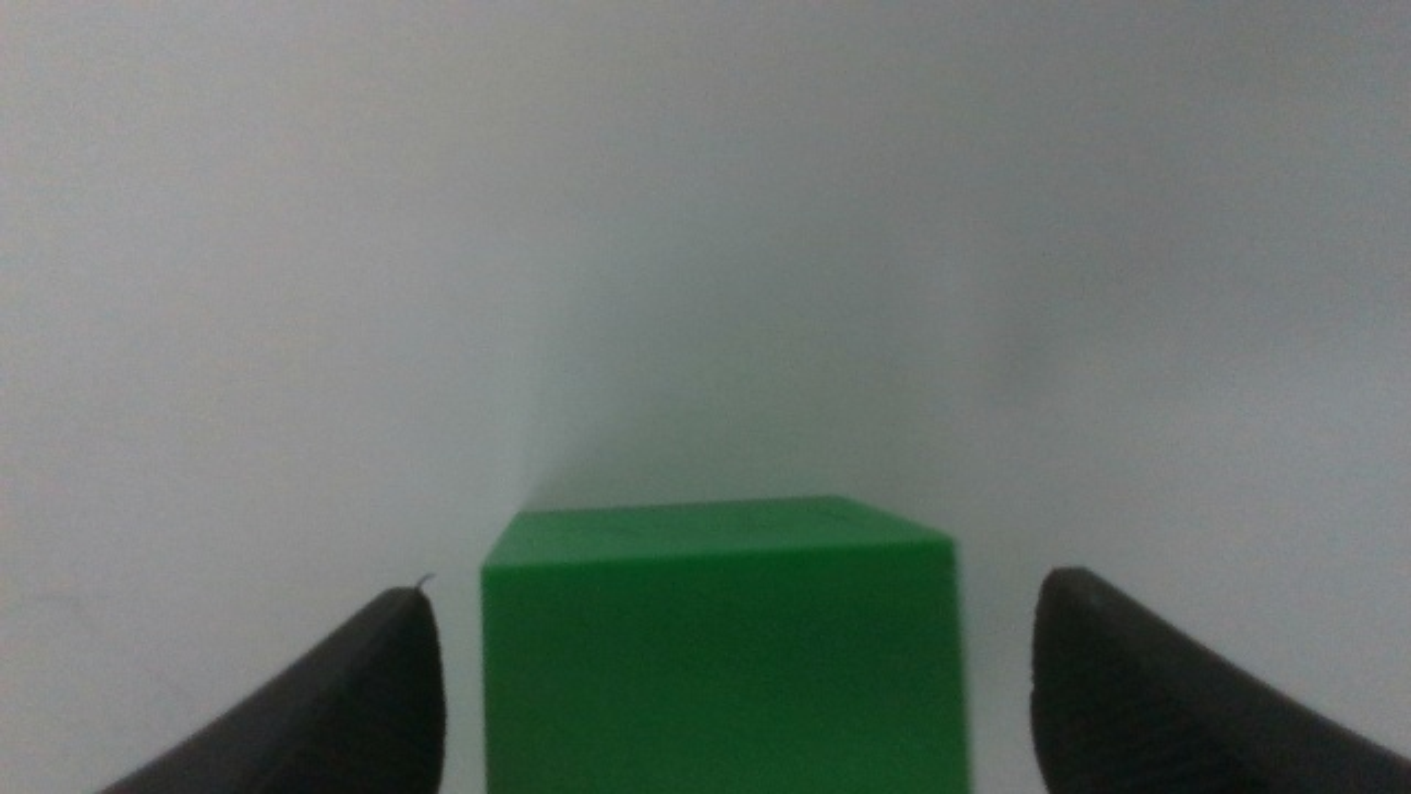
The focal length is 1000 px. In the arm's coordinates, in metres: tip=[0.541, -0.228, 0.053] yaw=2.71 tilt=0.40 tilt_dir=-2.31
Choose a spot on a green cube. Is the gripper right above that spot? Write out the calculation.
Green cube: at (728, 647)
Going straight down, the gripper lands at: (747, 642)
Gap right in the image: about -0.003 m
Gap up in the image: about 0.001 m
Image right, in the arm's axes = (cos(yaw), sin(yaw)) = (cos(2.71), sin(2.71)) = (-0.908, 0.418)
Image up, in the arm's axes = (-sin(yaw), cos(yaw)) = (-0.418, -0.908)
Move = gap right * image right + gap up * image up = -0.003 * (-0.908, 0.418) + 0.001 * (-0.418, -0.908) = (0.002, -0.002) m
Target = tip + move = (0.541, -0.228) + (0.002, -0.002) = (0.543, -0.230) m
Distance to move = sqrt(0.002^2 + (-0.002)^2) = 0.003 m
Lined up (within 0.02 m)? 0.003 < 0.02, so yes
